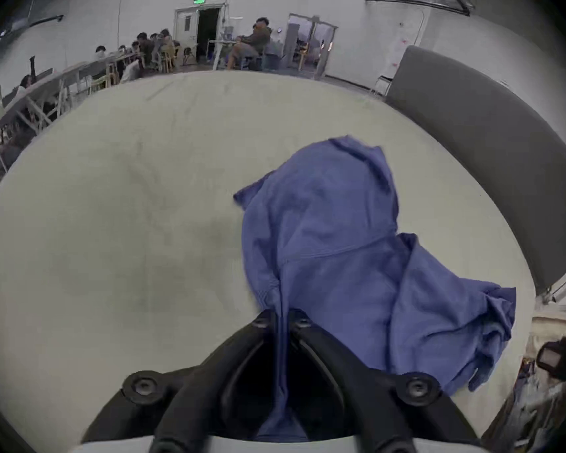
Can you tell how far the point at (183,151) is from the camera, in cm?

23.5 cm.

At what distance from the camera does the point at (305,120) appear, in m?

0.377 m.

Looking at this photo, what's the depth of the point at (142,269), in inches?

5.2 in.

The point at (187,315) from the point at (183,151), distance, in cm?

22.2 cm.

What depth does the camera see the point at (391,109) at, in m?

0.878 m.

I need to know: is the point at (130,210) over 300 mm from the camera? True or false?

False.

